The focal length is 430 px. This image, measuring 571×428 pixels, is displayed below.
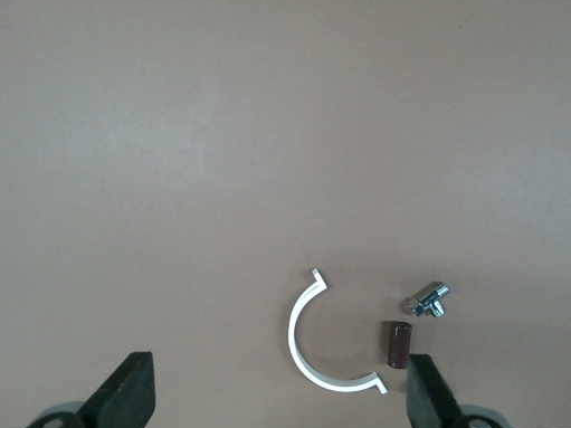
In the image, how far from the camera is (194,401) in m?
0.630

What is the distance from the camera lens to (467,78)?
60.1 centimetres

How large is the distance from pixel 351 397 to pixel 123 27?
0.616 m

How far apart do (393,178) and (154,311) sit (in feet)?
1.279

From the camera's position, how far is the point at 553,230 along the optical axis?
60.7 cm

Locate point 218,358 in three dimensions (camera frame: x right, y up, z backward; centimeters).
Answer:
(-9.6, -20.7, -62.6)

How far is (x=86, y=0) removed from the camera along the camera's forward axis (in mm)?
609

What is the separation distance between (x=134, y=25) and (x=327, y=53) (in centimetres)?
27.1

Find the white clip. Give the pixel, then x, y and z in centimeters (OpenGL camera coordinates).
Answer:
(294,339), at (1.3, -17.6, -60.9)

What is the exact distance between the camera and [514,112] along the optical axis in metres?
0.602

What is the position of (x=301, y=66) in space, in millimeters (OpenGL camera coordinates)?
(22, 207, -606)

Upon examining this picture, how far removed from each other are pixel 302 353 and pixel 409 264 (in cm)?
20.1

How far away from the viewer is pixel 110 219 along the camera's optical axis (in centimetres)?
62.1

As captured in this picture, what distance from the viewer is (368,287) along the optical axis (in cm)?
61.7

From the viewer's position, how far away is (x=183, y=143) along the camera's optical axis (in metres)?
0.614
